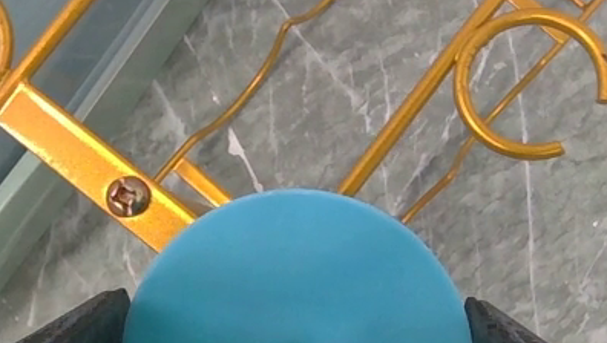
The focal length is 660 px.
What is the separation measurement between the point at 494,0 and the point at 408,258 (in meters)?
0.065

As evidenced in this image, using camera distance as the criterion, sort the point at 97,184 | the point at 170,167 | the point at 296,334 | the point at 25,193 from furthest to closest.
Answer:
the point at 170,167 → the point at 25,193 → the point at 97,184 → the point at 296,334

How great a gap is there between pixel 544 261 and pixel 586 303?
0.044 meters

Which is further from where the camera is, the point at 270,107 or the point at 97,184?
the point at 270,107

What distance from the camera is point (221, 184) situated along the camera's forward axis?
48.7cm

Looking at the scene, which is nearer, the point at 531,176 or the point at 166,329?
the point at 166,329

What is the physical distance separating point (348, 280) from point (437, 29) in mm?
397

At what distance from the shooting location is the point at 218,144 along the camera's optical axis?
490 mm

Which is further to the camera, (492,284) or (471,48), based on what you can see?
(492,284)

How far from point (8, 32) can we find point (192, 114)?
33.4 cm

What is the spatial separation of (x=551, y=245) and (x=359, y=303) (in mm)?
388

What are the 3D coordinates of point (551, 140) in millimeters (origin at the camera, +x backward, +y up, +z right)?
(-487, 23, 183)

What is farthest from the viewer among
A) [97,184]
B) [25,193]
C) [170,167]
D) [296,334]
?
[170,167]

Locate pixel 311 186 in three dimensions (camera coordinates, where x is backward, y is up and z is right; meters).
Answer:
(-0.486, -0.011, 0.006)

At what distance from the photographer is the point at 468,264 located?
18.82 inches

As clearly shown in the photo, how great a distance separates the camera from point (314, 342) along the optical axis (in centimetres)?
13.3

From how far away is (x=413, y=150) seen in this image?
48.8cm

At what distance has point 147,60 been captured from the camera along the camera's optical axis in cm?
44.2

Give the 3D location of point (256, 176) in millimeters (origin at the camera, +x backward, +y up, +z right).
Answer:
(-487, -5, -34)

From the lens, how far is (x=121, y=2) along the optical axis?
14.73 inches

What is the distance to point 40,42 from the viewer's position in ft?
0.523

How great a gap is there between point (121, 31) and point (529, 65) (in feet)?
0.959

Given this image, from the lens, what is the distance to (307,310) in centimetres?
13.3
